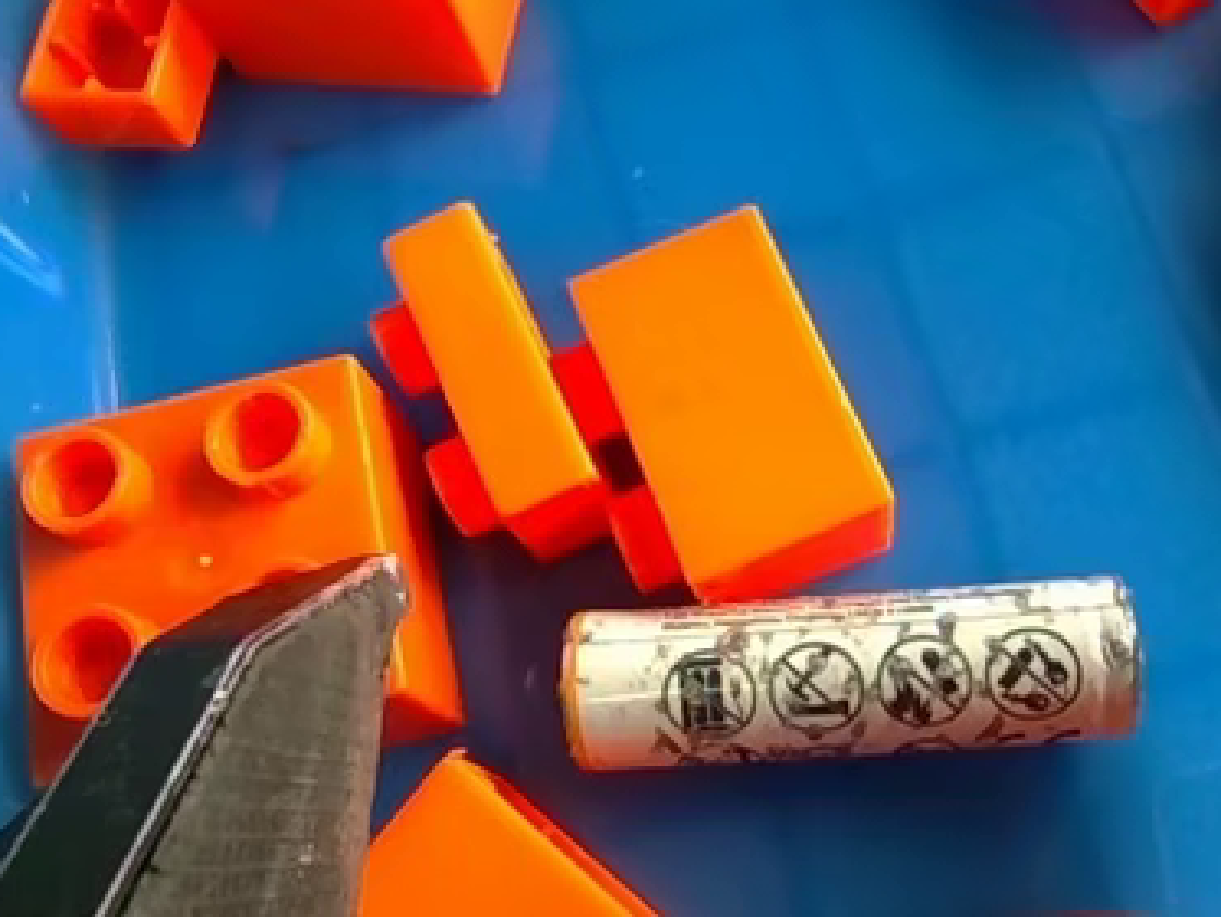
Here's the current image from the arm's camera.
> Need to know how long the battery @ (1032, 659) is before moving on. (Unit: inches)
1.8in.
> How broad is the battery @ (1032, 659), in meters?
0.013m.
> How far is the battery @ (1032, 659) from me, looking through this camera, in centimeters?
10.4cm.
